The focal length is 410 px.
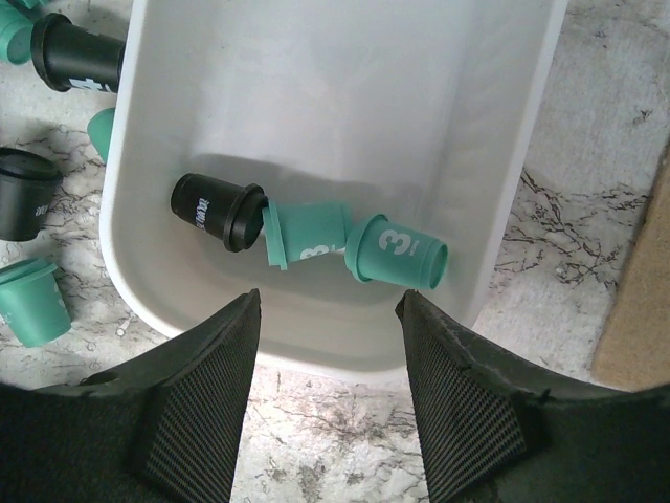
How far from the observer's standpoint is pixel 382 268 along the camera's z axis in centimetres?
19.9

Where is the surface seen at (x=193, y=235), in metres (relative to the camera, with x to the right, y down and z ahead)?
(-0.081, -0.011, 0.232)

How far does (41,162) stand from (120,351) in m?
0.114

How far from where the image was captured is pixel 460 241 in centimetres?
19.9

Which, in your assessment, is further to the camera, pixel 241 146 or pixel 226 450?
pixel 241 146

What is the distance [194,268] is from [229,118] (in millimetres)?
86

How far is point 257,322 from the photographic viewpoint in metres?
0.143

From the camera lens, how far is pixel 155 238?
7.82 inches

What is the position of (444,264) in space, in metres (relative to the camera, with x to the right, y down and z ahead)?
(0.052, 0.005, 0.200)

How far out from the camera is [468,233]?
190mm

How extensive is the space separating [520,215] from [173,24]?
199 millimetres

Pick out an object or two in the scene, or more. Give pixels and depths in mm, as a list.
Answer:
- black capsule [215,210]: 198 mm

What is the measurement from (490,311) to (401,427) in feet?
0.284

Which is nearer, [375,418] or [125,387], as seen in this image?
[125,387]

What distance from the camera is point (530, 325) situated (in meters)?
0.237

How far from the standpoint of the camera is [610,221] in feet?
0.752

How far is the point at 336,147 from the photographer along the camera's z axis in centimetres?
22.6

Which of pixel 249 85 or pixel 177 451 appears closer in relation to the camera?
pixel 177 451
